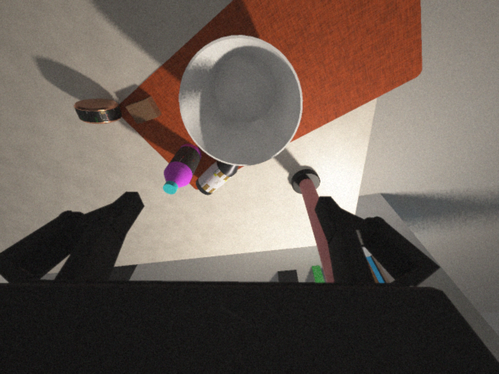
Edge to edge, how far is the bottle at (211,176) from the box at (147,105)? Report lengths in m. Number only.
0.182

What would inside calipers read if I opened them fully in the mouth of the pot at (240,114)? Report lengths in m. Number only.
0.194

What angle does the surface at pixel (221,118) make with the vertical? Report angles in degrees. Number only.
12

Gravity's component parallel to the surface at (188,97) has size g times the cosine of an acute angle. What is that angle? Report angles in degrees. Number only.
4

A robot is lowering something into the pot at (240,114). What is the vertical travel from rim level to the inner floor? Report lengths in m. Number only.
0.174

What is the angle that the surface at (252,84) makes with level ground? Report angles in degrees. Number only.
0

